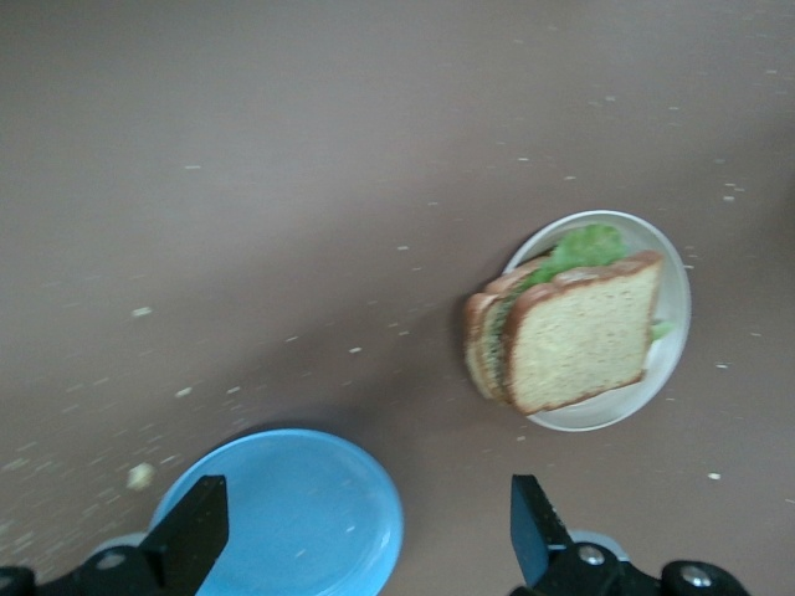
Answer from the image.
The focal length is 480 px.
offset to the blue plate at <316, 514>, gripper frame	Left: 6 cm; down: 14 cm; forward: 23 cm
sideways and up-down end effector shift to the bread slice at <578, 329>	Right: 14 cm; up: 3 cm
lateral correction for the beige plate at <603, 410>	Right
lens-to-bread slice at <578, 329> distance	36 cm
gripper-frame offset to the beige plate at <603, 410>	Right: 20 cm; down: 6 cm; forward: 28 cm
